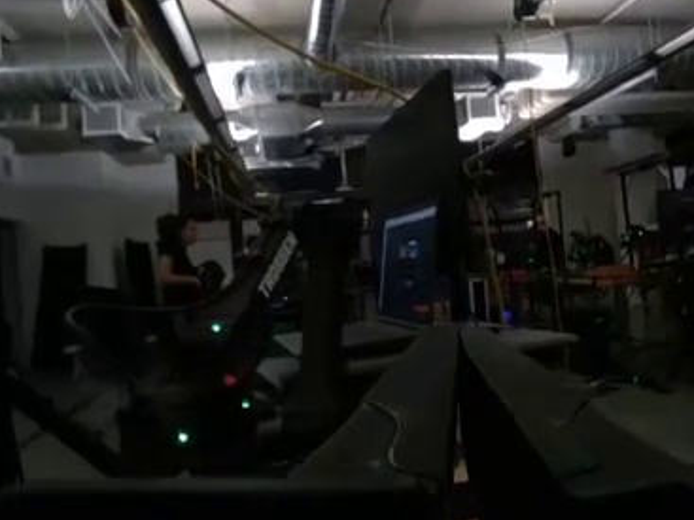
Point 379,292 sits 1.48 m from the camera.
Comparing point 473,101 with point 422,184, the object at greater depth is point 473,101.
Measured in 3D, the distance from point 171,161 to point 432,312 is 4.56 m.
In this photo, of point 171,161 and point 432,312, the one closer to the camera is point 432,312.
